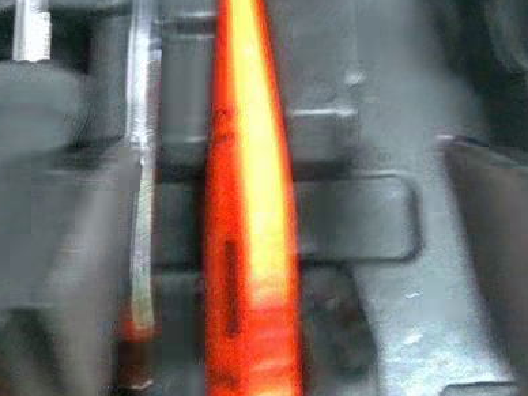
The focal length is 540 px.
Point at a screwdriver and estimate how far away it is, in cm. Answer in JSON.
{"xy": [251, 255], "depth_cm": 9.3}
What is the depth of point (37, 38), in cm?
10.3
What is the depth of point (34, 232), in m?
0.070
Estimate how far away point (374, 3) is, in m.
0.129
